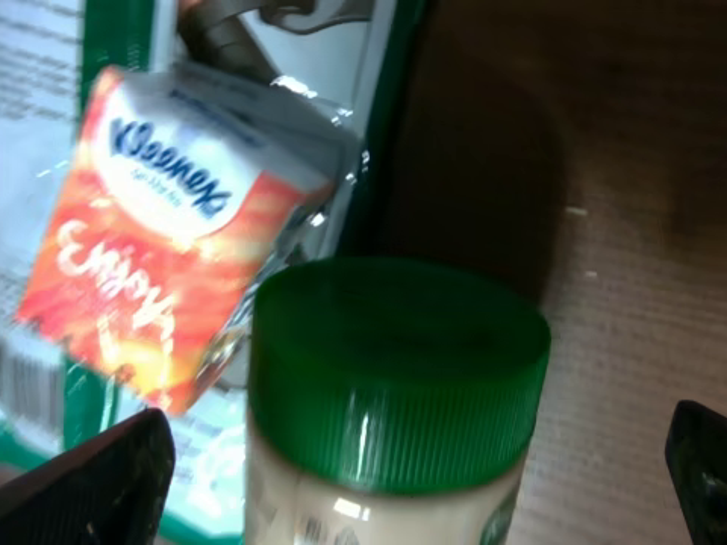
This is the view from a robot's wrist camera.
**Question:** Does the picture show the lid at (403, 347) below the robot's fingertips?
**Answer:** No.

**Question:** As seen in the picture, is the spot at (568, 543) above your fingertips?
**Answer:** No.

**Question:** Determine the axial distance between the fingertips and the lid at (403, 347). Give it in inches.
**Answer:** 0.2 in.

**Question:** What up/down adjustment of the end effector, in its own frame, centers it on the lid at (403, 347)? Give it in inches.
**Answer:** 0.8 in up.

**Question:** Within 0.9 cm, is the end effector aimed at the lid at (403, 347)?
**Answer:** No.

